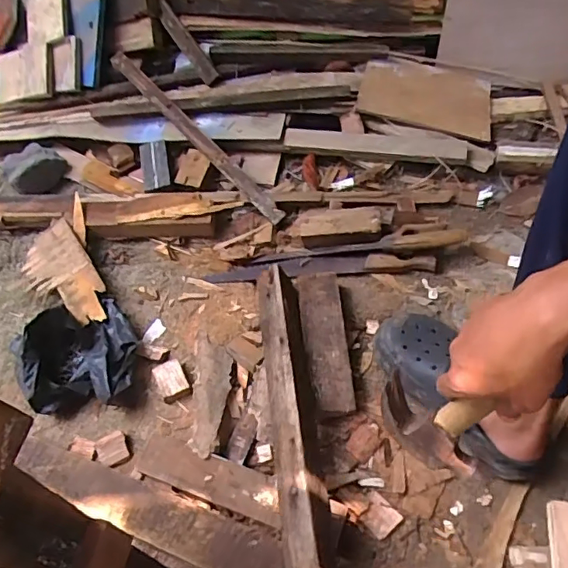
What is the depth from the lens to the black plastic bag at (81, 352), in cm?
80.8
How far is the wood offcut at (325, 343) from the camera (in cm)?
81.4
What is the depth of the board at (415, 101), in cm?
109.0
